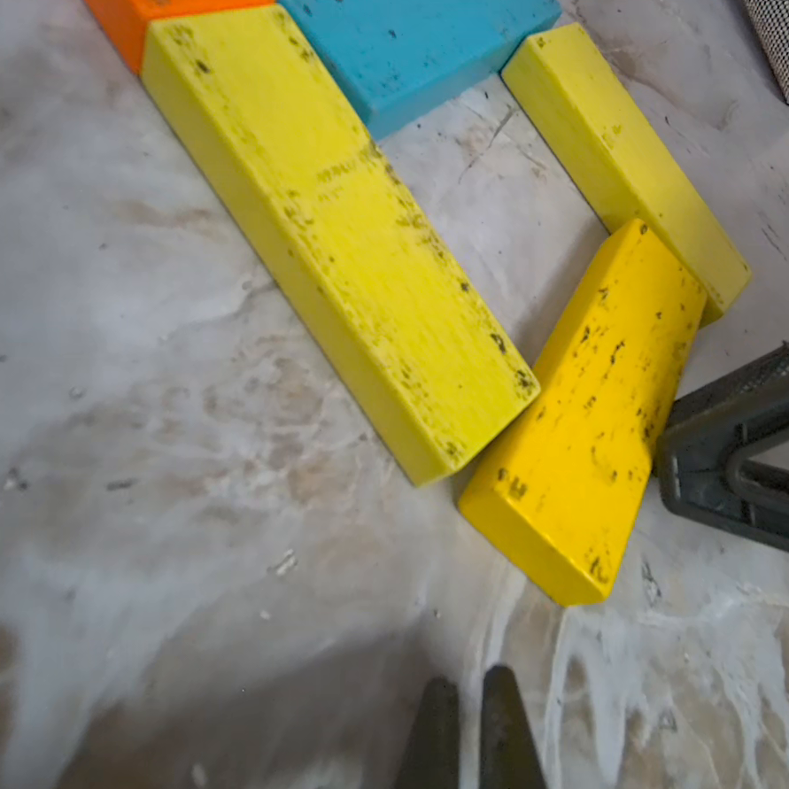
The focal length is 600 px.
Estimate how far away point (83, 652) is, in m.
0.078
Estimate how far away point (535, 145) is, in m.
0.171
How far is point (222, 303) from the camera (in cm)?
10.5
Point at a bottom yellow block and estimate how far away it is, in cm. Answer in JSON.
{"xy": [555, 491], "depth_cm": 11.0}
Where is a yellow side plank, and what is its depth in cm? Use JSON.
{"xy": [248, 96], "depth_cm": 10.6}
